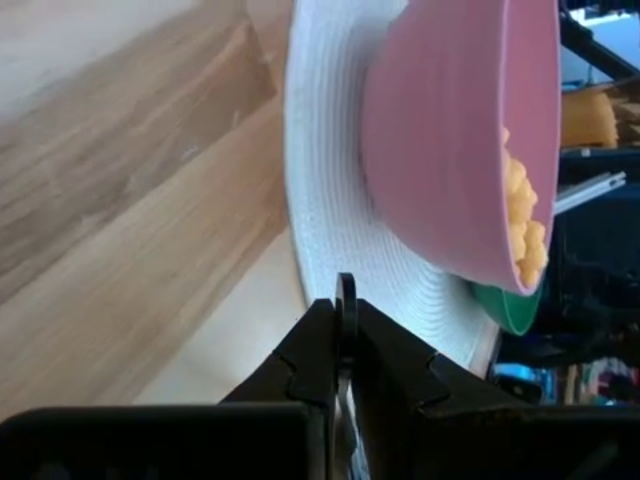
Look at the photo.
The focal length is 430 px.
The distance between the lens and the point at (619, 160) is 66.5cm.
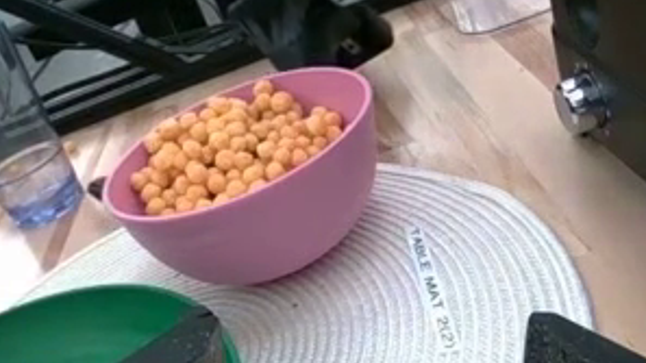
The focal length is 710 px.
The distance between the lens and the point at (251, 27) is 50.2cm.
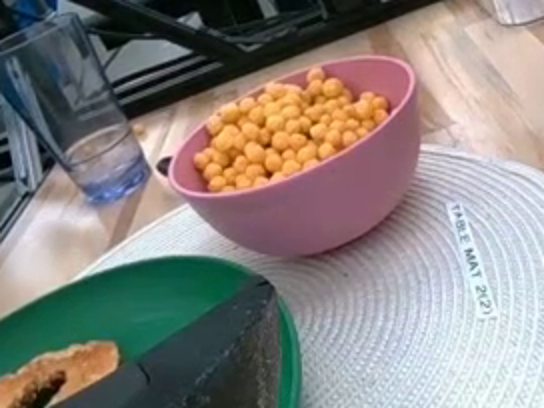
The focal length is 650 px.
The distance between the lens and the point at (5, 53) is 49.9cm.
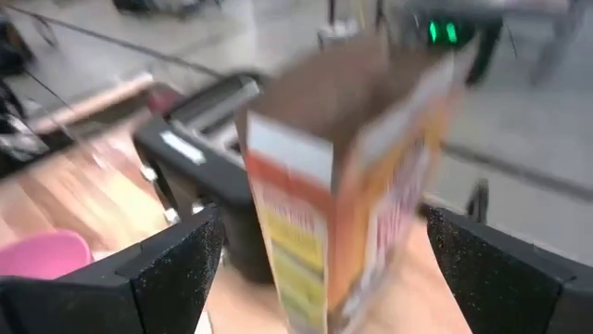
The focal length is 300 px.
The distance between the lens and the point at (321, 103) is 15.7cm.
